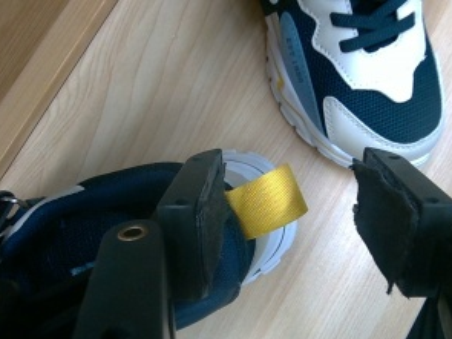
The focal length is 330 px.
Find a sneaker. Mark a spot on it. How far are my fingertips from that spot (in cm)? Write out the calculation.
Where the fingertips would meet: pixel (286, 169), depth: about 10.8 cm
Sneaker: pixel (353, 66), depth: about 17.4 cm
Forward = object depth - fingertip depth = 17.4 - 10.8 = 6.6 cm
Right of the fingertips: about 3.8 cm
Down from the fingertips: about -5.7 cm
Total distance = sqrt(forward^2 + right^2 + down^2) = sqrt(6.6^2 + 3.8^2 + (-5.7)^2) = 9.5 cm
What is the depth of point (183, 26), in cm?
22.4
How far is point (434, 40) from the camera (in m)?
0.236
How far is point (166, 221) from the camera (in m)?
0.078
